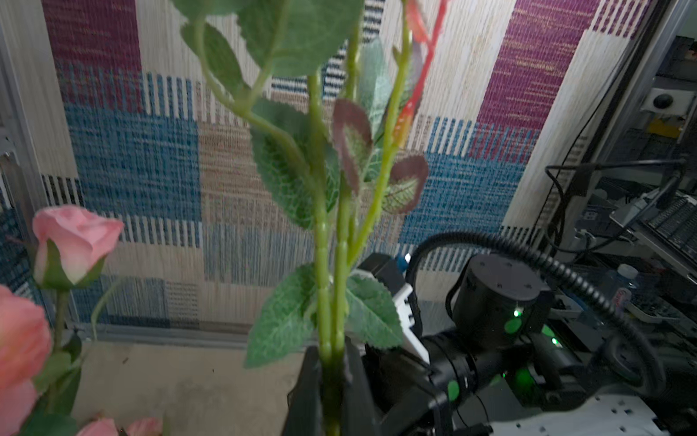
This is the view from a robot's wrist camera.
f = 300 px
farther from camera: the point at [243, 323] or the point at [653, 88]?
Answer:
the point at [243, 323]
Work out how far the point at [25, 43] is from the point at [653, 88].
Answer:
100.7 cm
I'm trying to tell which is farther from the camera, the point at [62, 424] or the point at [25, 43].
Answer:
the point at [25, 43]
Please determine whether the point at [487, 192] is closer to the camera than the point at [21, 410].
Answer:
no
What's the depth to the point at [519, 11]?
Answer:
45.3 cm
